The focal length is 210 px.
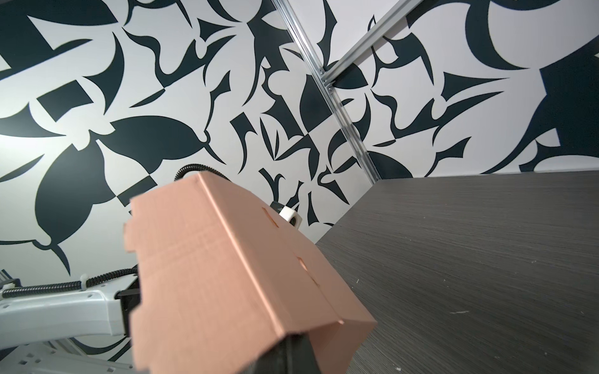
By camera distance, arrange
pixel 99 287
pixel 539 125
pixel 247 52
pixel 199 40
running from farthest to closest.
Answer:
pixel 247 52
pixel 199 40
pixel 539 125
pixel 99 287

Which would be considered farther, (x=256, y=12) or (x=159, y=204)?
(x=256, y=12)

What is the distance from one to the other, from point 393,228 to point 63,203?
83.9cm

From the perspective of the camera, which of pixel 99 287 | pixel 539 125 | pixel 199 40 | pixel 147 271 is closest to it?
pixel 147 271

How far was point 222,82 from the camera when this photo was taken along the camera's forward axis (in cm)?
66.1

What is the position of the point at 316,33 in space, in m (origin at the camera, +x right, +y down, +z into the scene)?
(0.054, -0.481, 0.719)

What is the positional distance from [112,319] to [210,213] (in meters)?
0.315

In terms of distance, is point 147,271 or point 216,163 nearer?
point 147,271

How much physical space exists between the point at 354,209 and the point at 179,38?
741 millimetres

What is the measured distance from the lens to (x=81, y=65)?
518mm

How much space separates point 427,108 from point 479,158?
0.169 metres

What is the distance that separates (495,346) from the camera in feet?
0.892

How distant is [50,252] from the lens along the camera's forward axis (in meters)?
0.492

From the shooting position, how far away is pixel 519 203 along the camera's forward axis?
1.363 feet

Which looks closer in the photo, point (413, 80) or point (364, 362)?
point (364, 362)

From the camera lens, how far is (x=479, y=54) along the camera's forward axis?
452 mm

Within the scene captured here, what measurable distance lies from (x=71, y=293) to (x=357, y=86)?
81.2cm

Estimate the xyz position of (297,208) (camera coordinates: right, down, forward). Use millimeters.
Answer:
(-12, 75, 771)

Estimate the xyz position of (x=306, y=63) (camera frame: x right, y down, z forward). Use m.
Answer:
(0.021, -0.421, 0.782)

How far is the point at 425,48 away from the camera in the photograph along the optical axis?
0.515 meters

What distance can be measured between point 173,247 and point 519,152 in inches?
26.28

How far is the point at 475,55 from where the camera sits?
457mm

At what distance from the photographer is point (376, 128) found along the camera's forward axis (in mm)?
752
